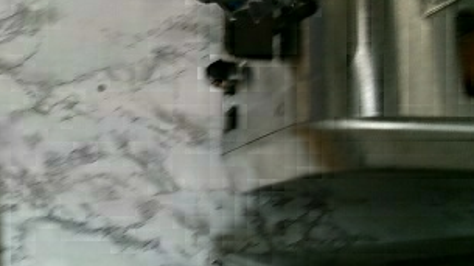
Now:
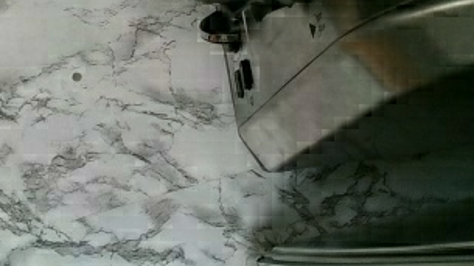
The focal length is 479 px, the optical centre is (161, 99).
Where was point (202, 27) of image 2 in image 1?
[207, 70]
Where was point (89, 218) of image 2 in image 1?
[91, 204]
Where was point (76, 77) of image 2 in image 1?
[101, 88]
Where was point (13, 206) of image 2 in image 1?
[33, 185]
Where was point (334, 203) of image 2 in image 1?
[286, 226]
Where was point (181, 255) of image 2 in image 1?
[157, 246]
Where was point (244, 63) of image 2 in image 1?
[233, 108]
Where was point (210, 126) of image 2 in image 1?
[200, 147]
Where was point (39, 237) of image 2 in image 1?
[50, 213]
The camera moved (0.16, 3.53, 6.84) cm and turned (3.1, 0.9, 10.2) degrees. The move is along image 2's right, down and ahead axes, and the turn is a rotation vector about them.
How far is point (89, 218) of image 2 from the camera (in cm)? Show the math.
Same point in image 1: (91, 204)
Lens distortion: small
Corrected for the turn = (91, 204) rotated by (-3.1, -0.9, -10.2) degrees = (105, 243)
Disparity in y = 243 - 218 = 25 px
Pixels from centre = 243 - 99 = 144 px
Depth = (focal length * move down - pixels from centre * move ahead) / disparity = (479 * 3.53 - 144 * 6.84) / 25 = (1690.87 - 984.96) / 25 = 705.91 / 25 = 28.2 cm
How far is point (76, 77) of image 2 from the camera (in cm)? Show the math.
Same point in image 1: (101, 88)
Lens distortion: small
Corrected for the turn = (101, 88) rotated by (-3.1, -0.9, -10.2) degrees = (95, 125)
Disparity in y = 125 - 77 = 48 px
Pixels from centre = 125 - 99 = 26 px
Depth = (focal length * move down - pixels from centre * move ahead) / disparity = (479 * 3.53 - 26 * 6.84) / 48 = (1690.87 - 177.84) / 48 = 1513.03 / 48 = 31.5 cm
